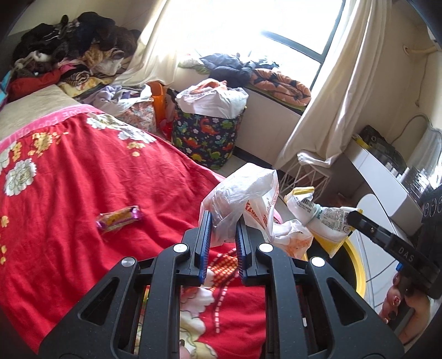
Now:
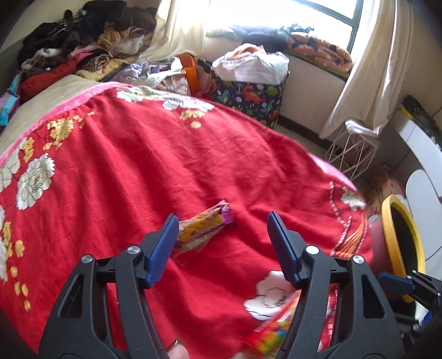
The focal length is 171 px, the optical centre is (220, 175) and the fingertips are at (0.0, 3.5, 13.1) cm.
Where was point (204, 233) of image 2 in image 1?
[119, 222]
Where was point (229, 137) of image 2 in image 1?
[157, 165]
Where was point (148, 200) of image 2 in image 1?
[94, 201]
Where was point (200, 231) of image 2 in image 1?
[117, 220]
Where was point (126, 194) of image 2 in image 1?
[81, 194]
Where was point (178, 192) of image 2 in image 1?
[111, 197]
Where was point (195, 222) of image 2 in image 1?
[115, 214]
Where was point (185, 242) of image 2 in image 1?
[108, 225]
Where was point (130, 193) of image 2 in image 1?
[84, 194]
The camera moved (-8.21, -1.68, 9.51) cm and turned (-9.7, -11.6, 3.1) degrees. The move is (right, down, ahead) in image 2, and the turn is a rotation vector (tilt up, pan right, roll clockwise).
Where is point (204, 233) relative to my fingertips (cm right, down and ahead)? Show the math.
Same point in image 1: (119, 222)
Lens distortion: too large to triangulate
Depth by eye ≈ 14.7 cm
Right of the camera ≈ -1.5 cm
Down from the camera ≈ 5.2 cm
Offset = (right, down, depth) − fingertips = (-1.5, 5.2, 14.7) − (0.0, 3.5, 13.1) = (-1.5, 1.7, 1.6) cm
Between the fingers? no
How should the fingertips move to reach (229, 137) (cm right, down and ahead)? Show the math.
Same point in image 1: (157, 165)
Lens distortion: too large to triangulate
Depth by eye ≈ 26.6 cm
Right of the camera ≈ 1.5 cm
Down from the camera ≈ -6.1 cm
Offset = (right, down, depth) − fingertips = (1.5, -6.1, 26.6) − (0.0, 3.5, 13.1) = (1.5, -9.6, 13.5) cm
Between the fingers? no
